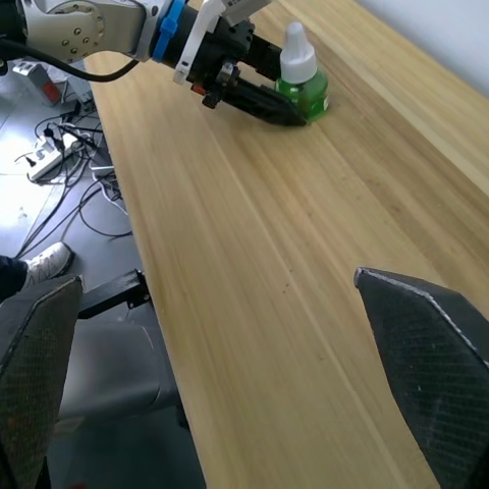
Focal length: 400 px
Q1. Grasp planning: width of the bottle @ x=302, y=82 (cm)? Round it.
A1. 3

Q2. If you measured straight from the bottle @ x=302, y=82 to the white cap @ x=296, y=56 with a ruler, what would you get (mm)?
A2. 20

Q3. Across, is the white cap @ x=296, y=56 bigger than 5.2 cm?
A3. No.

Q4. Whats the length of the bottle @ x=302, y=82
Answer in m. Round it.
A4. 0.06

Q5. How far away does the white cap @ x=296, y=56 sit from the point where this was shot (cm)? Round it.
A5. 31

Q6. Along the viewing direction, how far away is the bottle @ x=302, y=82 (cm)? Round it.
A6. 32

